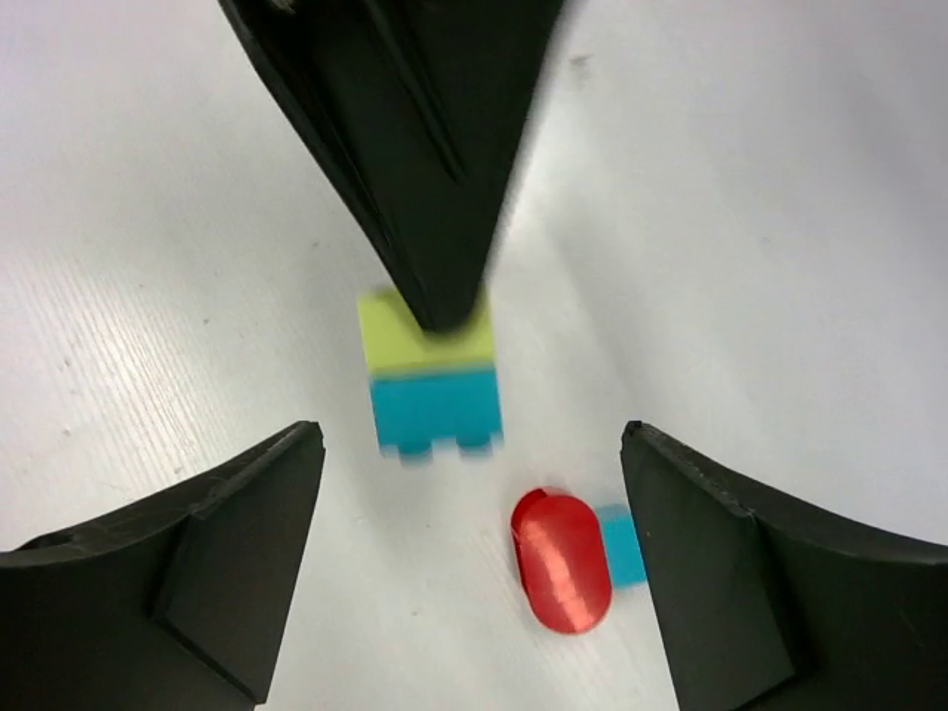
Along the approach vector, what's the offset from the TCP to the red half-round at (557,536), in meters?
0.029 m
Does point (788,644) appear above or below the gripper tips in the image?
below
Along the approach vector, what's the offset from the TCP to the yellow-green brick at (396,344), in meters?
0.011 m
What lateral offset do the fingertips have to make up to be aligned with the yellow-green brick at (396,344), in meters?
left by 0.017 m
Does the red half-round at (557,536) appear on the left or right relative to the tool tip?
right
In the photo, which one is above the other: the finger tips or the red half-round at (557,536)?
the finger tips
